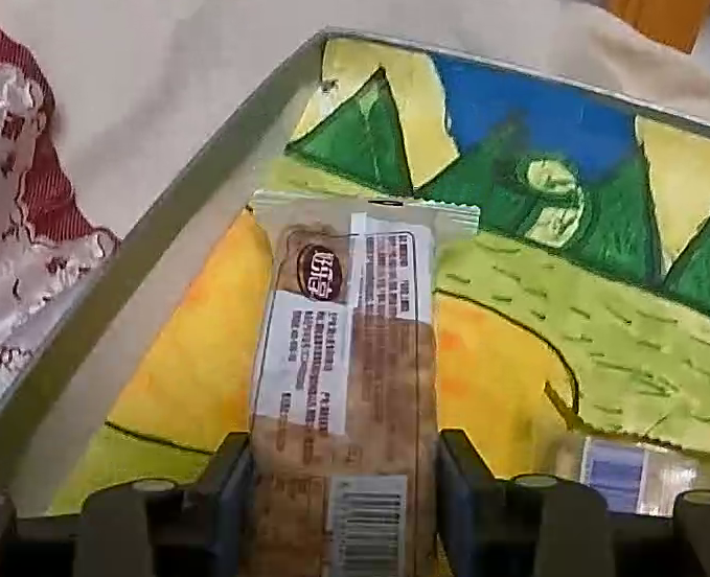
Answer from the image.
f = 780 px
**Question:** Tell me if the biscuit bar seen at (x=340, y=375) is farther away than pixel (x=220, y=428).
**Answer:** no

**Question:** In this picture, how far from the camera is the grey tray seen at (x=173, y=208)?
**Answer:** 209 mm

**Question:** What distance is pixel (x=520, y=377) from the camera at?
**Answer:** 212 mm

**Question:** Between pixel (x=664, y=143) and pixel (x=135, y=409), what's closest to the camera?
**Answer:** pixel (x=135, y=409)

